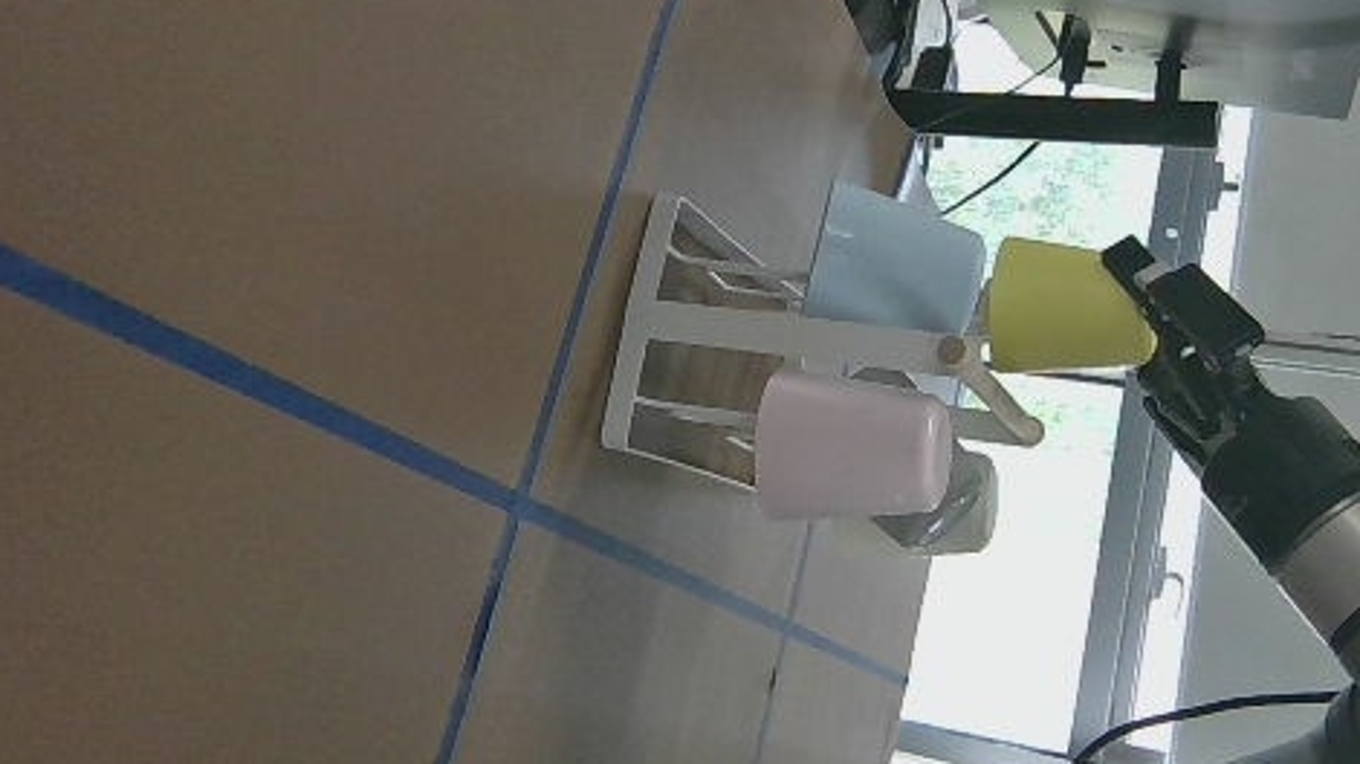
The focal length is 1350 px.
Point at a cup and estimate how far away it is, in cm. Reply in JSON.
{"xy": [1063, 305], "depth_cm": 71.1}
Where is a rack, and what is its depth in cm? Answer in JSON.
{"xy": [666, 360], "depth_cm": 71.2}
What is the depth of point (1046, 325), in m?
0.713
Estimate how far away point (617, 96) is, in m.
0.633
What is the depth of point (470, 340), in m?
0.544
